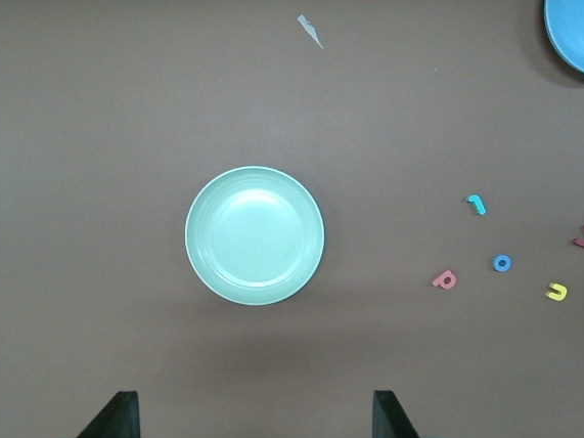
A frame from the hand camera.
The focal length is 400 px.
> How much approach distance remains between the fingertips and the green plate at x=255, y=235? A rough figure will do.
42 cm
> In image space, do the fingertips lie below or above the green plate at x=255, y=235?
below
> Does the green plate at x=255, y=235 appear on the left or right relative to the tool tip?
left
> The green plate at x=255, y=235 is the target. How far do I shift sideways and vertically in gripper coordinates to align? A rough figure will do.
left: 3 cm, up: 5 cm
